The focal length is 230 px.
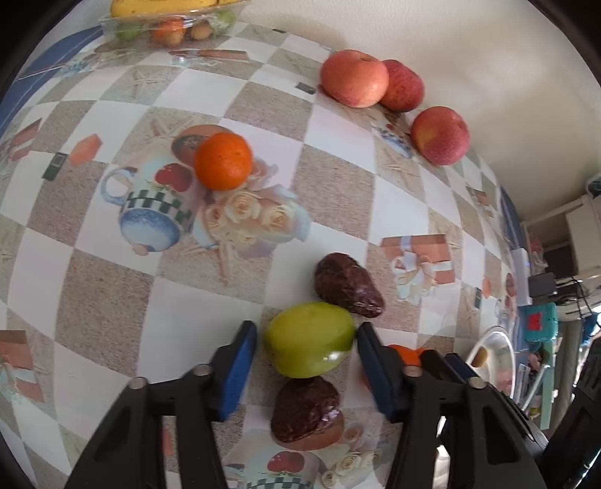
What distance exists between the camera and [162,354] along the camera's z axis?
103 millimetres

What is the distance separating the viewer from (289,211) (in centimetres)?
15.0

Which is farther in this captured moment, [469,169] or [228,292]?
[469,169]

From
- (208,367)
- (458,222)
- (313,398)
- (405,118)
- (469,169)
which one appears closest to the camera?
(208,367)

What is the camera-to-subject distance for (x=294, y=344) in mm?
102

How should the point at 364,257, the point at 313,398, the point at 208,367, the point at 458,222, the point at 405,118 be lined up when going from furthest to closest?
the point at 405,118 > the point at 458,222 > the point at 364,257 > the point at 313,398 > the point at 208,367

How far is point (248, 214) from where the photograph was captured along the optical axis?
13.9 centimetres

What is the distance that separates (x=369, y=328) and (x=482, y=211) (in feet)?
1.08

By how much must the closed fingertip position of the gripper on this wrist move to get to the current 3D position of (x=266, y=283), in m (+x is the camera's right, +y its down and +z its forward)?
(-0.022, -0.024, 0.006)

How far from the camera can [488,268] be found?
243 mm

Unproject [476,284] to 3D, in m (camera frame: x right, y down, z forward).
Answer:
(0.211, 0.024, 0.225)

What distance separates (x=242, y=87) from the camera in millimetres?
155

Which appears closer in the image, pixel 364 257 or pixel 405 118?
pixel 364 257

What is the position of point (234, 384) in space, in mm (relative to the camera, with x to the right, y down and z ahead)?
(-27, 47, 79)

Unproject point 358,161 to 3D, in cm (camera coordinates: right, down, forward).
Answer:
(4.6, -8.9, 18.0)

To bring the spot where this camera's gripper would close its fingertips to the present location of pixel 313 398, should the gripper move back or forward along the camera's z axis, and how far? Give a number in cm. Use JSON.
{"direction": "back", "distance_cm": 2.7}

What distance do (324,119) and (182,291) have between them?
18.1 cm

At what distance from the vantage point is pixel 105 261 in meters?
0.10

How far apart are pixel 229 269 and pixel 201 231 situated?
0.03 m

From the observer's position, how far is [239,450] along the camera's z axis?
104mm

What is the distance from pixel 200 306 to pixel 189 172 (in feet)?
0.28

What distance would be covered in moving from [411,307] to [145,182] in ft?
0.72

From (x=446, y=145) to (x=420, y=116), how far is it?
0.160 ft

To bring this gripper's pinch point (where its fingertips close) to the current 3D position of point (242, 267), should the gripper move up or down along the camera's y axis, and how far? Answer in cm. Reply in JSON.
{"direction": "up", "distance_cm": 3.3}

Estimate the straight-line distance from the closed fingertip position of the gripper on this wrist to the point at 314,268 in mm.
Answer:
38

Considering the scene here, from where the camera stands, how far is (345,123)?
0.621ft

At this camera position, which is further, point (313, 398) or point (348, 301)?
point (348, 301)
